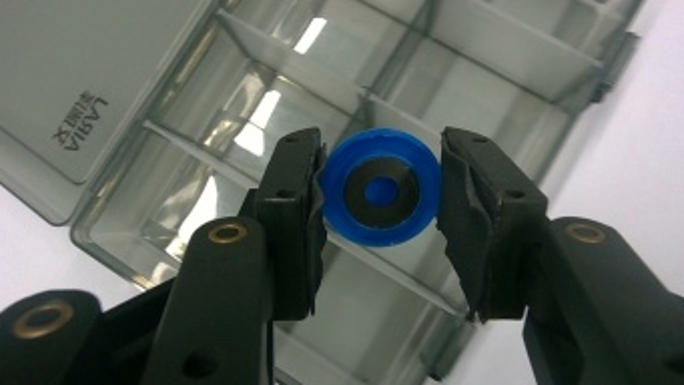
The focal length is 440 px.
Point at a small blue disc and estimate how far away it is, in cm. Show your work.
Location: (380, 179)
Opposite edges: (381, 129), (381, 245)
Span in pixels = 245 - 129 = 116 px
Physical span ≈ 2.6 cm
Depth = focal length · physical span / span in pixels = 440 · 2.6 / 116 = 9.9 cm
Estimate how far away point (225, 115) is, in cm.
19.5
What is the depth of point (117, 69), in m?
0.193
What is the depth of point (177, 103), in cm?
19.7
